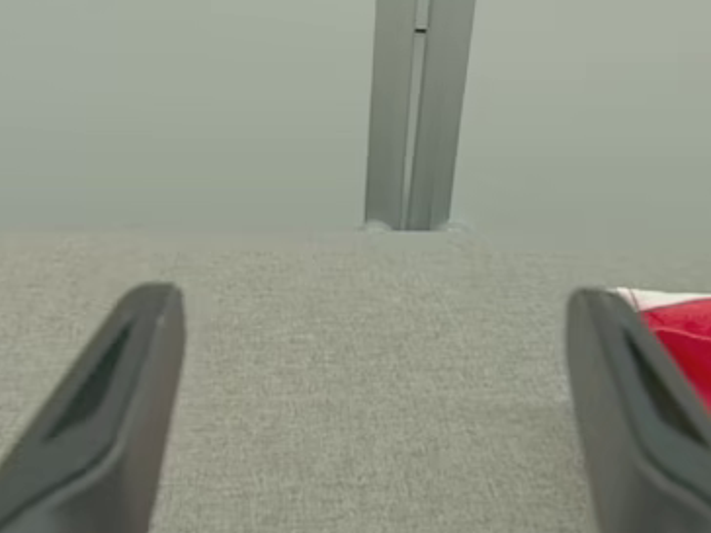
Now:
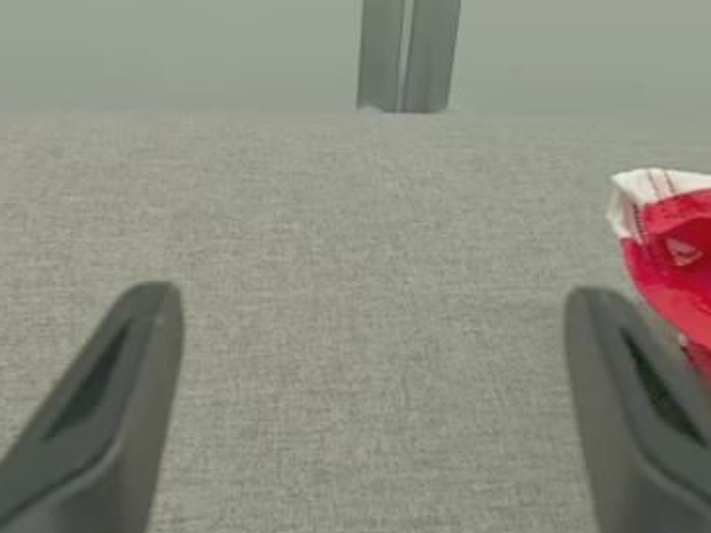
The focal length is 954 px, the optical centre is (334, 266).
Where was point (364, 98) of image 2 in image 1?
[370, 217]
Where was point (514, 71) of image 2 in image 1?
[511, 187]
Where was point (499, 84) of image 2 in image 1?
[497, 199]
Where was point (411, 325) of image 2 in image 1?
[412, 425]
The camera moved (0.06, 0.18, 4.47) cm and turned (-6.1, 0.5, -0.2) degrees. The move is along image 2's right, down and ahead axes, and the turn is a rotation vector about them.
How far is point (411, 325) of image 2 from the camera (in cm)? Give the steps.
Same point in image 1: (412, 425)
Lens distortion: small
Without the rotation = (412, 425) rotated by (6.1, -0.5, 0.2) degrees = (402, 322)
Disparity in x = 402 − 411 = -9 px, too small to triangulate
Estimated depth ≈ 30.3 cm
